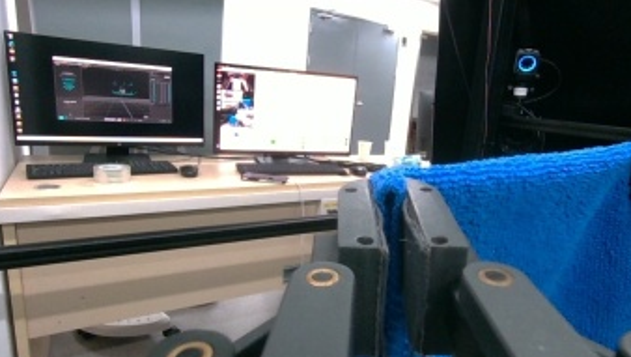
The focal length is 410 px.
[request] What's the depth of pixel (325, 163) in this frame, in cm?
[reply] Somewhere near 179.6 cm.
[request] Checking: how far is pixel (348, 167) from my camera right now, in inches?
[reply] The camera is 69.5 in from pixel (348, 167).
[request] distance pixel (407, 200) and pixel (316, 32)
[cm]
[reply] They're about 442.8 cm apart.
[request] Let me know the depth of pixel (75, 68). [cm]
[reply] Maybe 142.6 cm.
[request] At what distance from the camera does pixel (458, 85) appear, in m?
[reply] 1.322 m from the camera.
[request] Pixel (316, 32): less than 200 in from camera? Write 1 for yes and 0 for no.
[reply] 1
